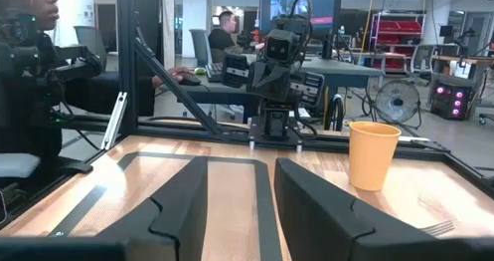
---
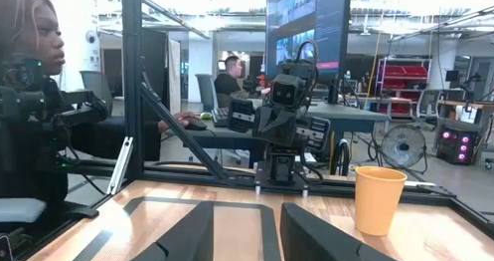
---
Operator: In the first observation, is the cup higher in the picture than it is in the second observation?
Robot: Yes.
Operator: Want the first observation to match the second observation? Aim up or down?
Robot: Up.
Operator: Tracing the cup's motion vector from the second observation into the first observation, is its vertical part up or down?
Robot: Up.
